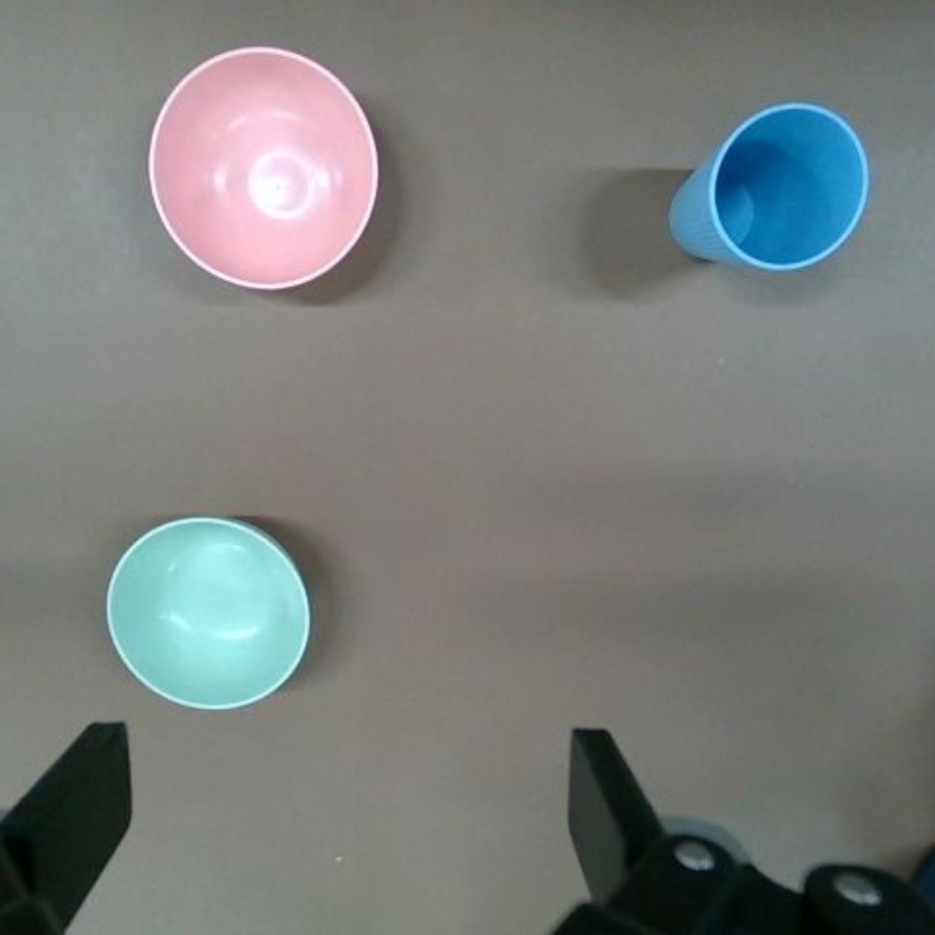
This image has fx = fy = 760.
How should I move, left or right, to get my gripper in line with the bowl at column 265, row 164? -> left
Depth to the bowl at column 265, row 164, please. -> 48.2 cm
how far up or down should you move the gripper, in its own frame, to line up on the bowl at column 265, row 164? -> up by 21.8 cm
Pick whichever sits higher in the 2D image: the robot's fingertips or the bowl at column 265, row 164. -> the bowl at column 265, row 164
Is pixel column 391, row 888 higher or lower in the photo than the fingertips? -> lower
